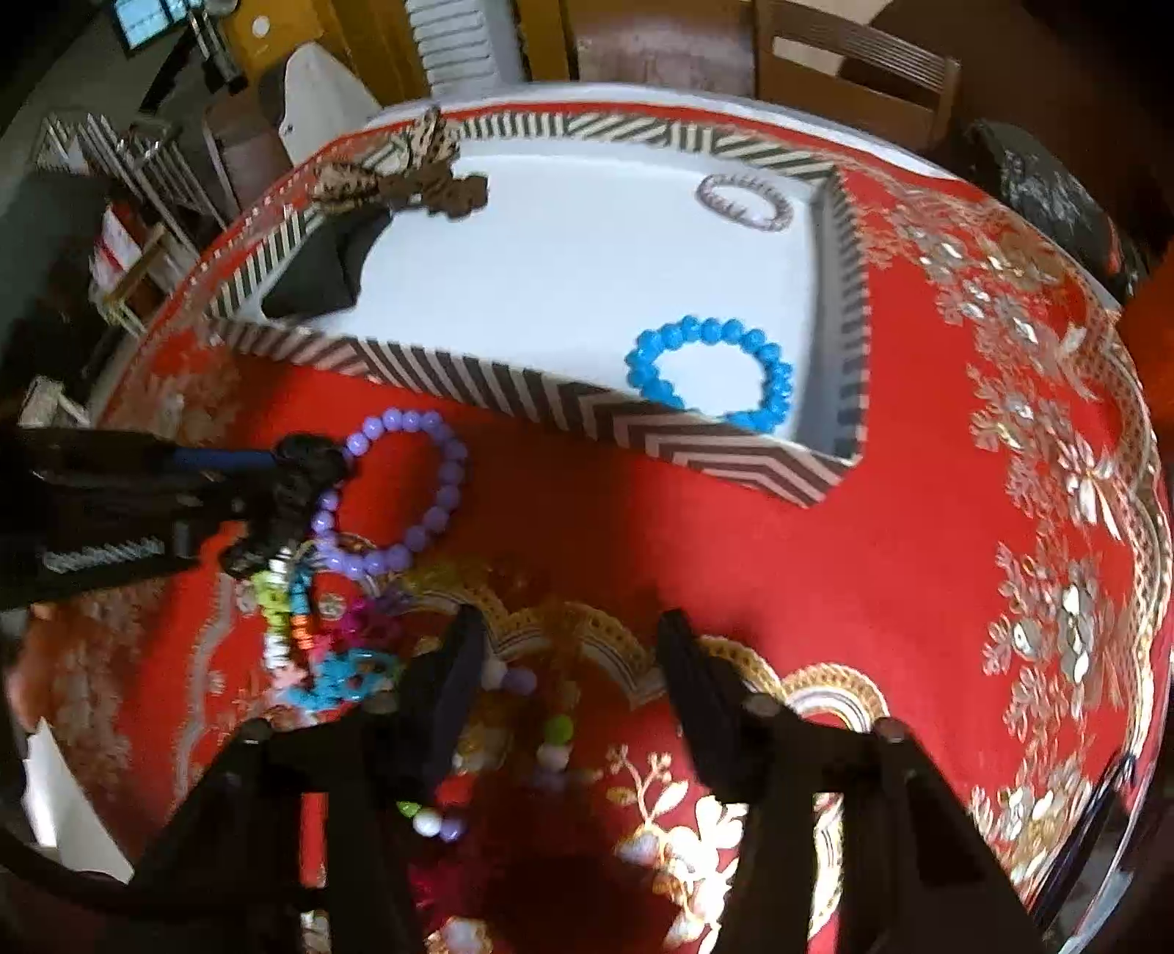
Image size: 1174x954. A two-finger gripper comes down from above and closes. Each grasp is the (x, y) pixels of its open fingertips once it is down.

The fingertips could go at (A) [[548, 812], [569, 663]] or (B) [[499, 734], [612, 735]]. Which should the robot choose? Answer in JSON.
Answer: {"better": "B", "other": "slips"}

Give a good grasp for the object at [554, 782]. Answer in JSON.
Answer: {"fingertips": [[478, 733], [635, 750]]}

